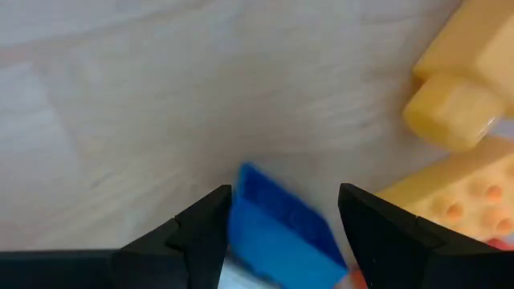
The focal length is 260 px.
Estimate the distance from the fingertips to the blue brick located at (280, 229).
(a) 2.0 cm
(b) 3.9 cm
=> (a) 2.0 cm
